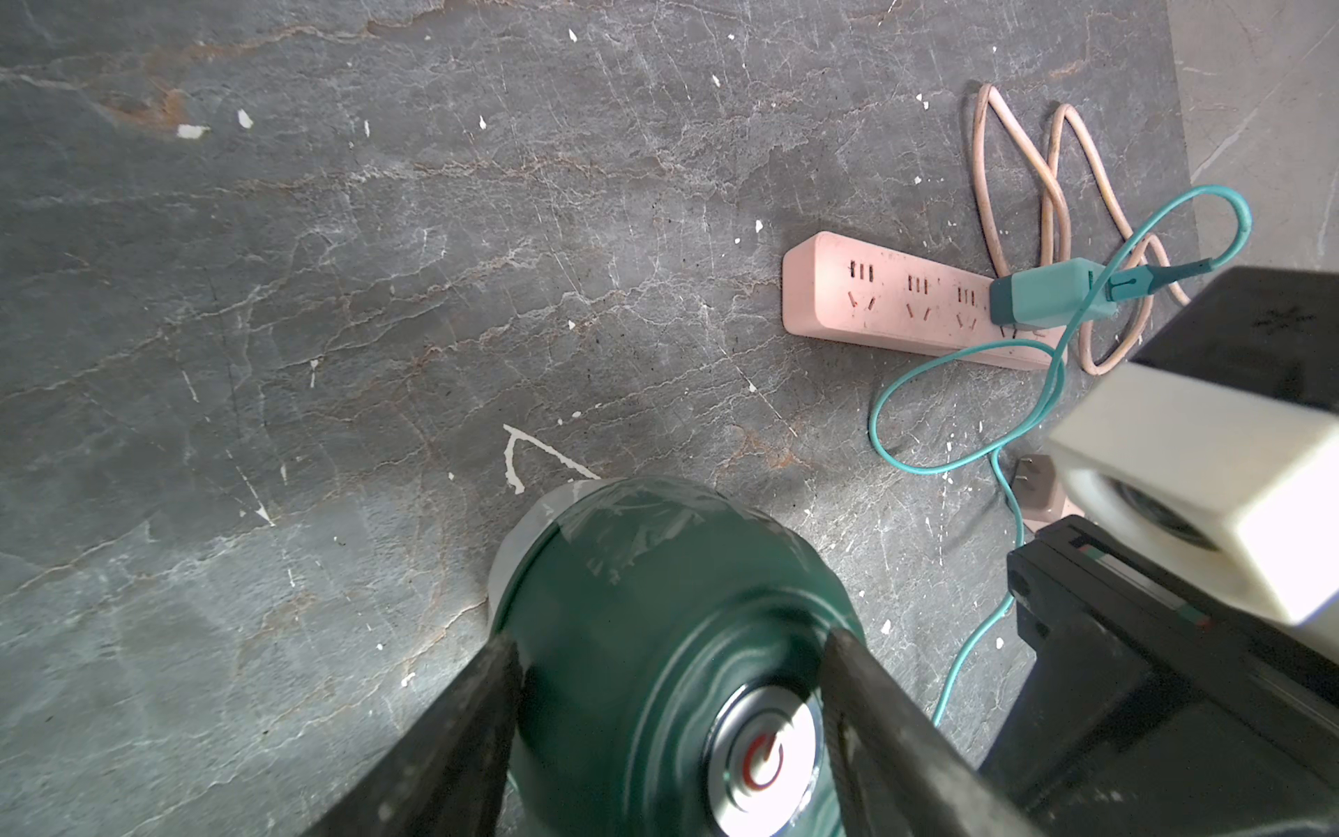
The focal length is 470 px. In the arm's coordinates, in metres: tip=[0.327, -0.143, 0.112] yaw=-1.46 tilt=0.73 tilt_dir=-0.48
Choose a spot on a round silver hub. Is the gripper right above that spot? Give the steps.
Round silver hub: at (764, 739)
Going straight down, the gripper lands at: (668, 665)
Gap right in the image ≈ 0.013 m
Gap up in the image ≈ -0.009 m
Image right, in the arm's axes = (cos(yaw), sin(yaw)) = (cos(-1.46), sin(-1.46)) = (0.111, -0.994)
Image up, in the arm's axes = (-sin(yaw), cos(yaw)) = (0.994, 0.111)
Move = gap right × image right + gap up × image up = 0.013 × (0.111, -0.994) + (-0.009) × (0.994, 0.111) = (-0.008, -0.014) m
New position = tip + move = (0.327, -0.143) + (-0.008, -0.014) = (0.319, -0.157) m
Distance to move = √((-0.008)² + (-0.014)²) = 0.016 m
Lined up (within 0.02 m)? 0.016 < 0.02, so yes
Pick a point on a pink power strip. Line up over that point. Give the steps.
Pink power strip: at (867, 294)
Going straight down, the gripper lands at: (668, 665)
Gap right in the image ≈ 0.145 m
Gap up in the image ≈ 0.115 m
Image right, in the arm's axes = (cos(yaw), sin(yaw)) = (cos(-1.46), sin(-1.46)) = (0.111, -0.994)
Image up, in the arm's axes = (-sin(yaw), cos(yaw)) = (0.994, 0.111)
Move = gap right × image right + gap up × image up = 0.145 × (0.111, -0.994) + 0.115 × (0.994, 0.111) = (0.130, -0.131) m
New position = tip + move = (0.327, -0.143) + (0.130, -0.131) = (0.457, -0.274) m
Distance to move = √(0.130² + (-0.131)²) = 0.185 m
Already lined up (within 0.02 m)? 0.185 ≥ 0.02, so no
